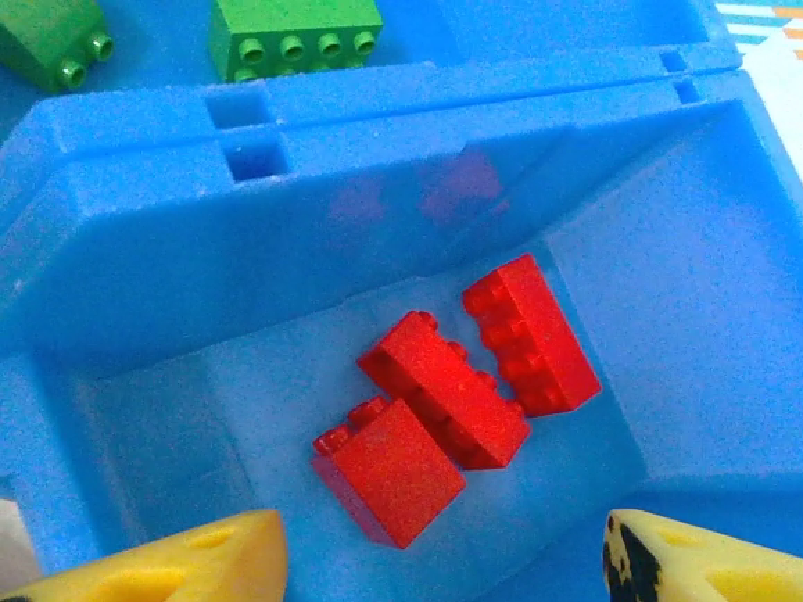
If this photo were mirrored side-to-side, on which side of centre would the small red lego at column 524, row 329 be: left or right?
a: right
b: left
b: left
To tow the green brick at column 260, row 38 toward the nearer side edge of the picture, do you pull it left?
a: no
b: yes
b: yes
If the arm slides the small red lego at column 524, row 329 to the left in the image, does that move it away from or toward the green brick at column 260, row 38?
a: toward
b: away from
a: toward
